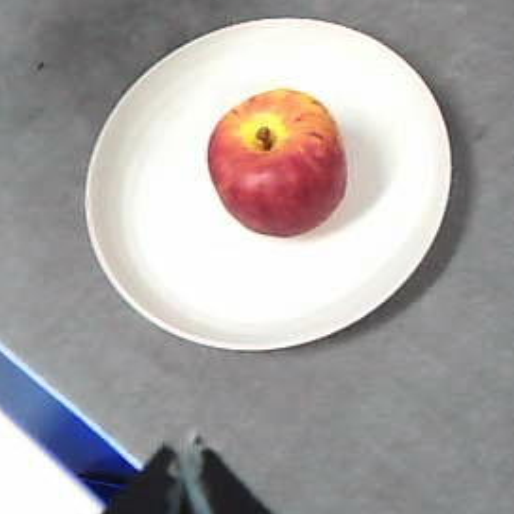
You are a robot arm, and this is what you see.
### Someone mistakenly called the bigger of these two the smaller one. Which did they call smaller, the plate at [223, 284] or the apple at [278, 165]?
the plate

### Which of the plate at [223, 284] or the apple at [278, 165] could be photographed in full against the smaller backdrop?
the apple

